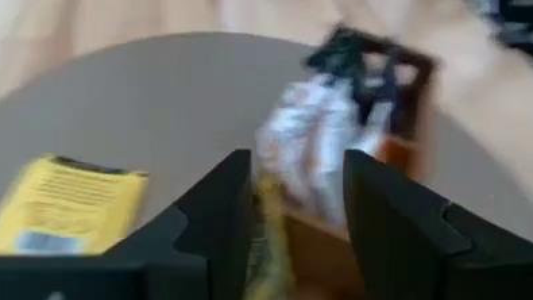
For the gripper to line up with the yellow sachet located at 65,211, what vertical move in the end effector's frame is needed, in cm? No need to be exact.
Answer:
8 down
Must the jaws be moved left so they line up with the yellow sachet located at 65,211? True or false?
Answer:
true
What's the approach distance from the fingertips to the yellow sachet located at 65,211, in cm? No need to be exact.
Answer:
10
